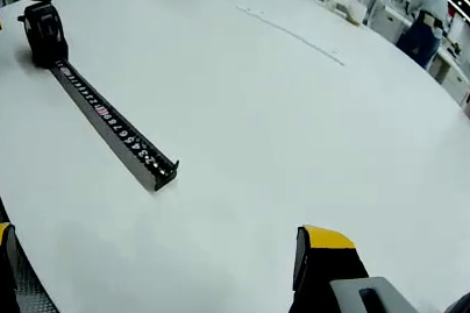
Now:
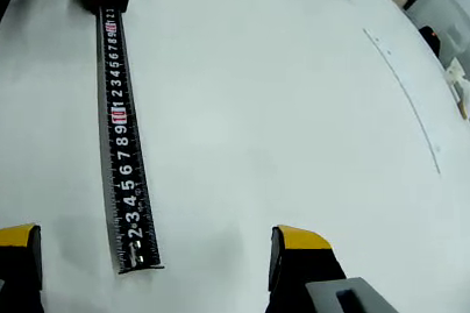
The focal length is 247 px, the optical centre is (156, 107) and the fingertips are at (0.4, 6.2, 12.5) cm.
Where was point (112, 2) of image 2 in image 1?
[55, 55]
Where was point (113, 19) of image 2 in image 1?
[64, 66]
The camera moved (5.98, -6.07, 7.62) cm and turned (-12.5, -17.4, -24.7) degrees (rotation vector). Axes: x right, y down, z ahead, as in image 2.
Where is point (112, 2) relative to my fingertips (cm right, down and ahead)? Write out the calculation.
Match in image 1: (55, 55)
Lens distortion: small
Without the rotation = (55, 55) rotated by (12.5, 17.4, 24.7) degrees = (171, -22)
Shift in x = 171 − 112 = 59 px
Pixels from centre = 171 − 156 = 15 px
Depth = (focal length × move right − pixels from centre × move ahead) / shift = (247 × 5.98 − 15 × 7.62) / 59 = (1477.06 − 114.3) / 59 = 1362.76 / 59 = 23.1 cm
Right of the camera ≈ -4.4 cm
Down from the camera ≈ -10.6 cm
From the fingertips = (right, down, depth) − fingertips = (-4.4, -10.6, 23.1) − (0.4, 6.2, 12.5) = (-4.8, -16.8, 10.6) cm
Between the fingers? no
